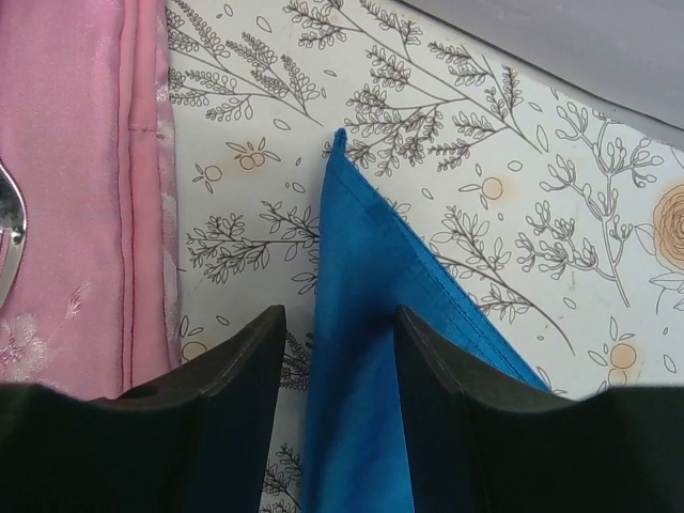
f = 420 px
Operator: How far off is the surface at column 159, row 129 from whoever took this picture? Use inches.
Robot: Approx. 5.6 inches.
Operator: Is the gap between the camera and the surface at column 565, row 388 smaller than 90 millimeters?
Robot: No.
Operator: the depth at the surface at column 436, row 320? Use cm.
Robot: Approx. 16.2 centimeters.
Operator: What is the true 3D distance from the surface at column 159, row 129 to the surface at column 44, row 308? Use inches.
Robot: Approx. 2.7 inches.
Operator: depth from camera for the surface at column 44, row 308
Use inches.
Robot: Approx. 5.3 inches.
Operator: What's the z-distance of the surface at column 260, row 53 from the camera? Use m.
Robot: Approx. 0.152 meters.
